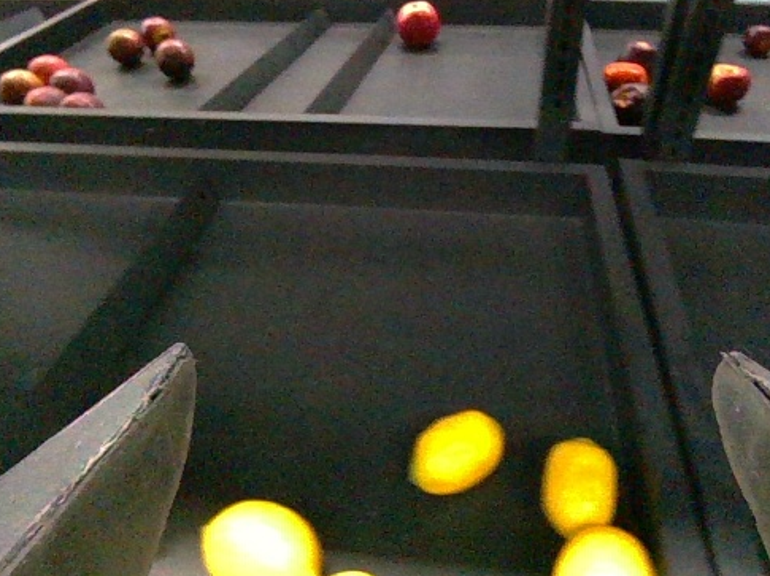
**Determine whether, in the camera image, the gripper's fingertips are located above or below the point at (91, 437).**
above

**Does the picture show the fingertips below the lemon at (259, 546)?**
no

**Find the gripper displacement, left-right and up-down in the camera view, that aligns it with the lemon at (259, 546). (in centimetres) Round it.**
11 to the left, 34 down

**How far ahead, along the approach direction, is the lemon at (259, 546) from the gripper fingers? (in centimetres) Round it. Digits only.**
19

